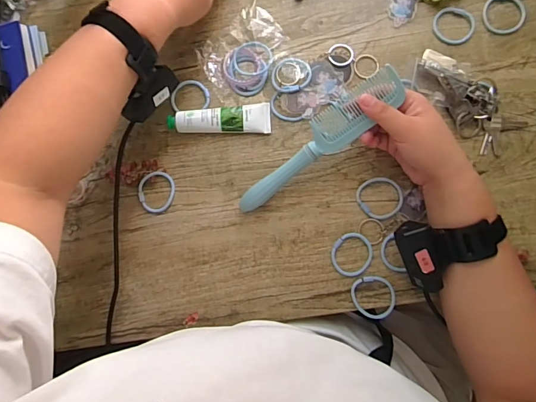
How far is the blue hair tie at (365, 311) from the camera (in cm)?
44.3
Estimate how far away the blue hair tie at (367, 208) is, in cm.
45.7
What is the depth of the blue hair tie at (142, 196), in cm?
48.2
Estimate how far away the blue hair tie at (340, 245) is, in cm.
45.0
